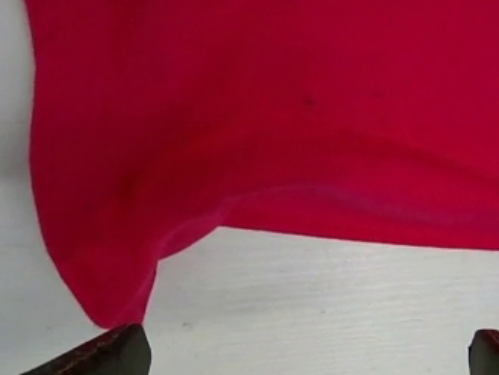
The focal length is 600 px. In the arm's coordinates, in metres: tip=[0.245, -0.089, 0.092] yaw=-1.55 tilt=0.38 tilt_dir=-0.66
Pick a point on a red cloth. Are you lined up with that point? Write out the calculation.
Red cloth: at (437, 76)
Where the gripper would land: (262, 207)
Error right in the picture ≈ 0.062 m
Error up in the picture ≈ 0.042 m
Picture right, in the arm's axes = (cos(yaw), sin(yaw)) = (cos(-1.55), sin(-1.55)) = (0.021, -1.000)
Picture up, in the arm's axes = (-sin(yaw), cos(yaw)) = (1.000, 0.021)
Move = error right × picture right + error up × picture up = 0.062 × (0.021, -1.000) + 0.042 × (1.000, 0.021) = (0.043, -0.061) m
Goal = tip + move = (0.245, -0.089) + (0.043, -0.061) = (0.288, -0.150) m
Distance to move = √(0.043² + (-0.061)²) = 0.075 m
Lined up (within 0.02 m)? 0.075 ≥ 0.02, so no
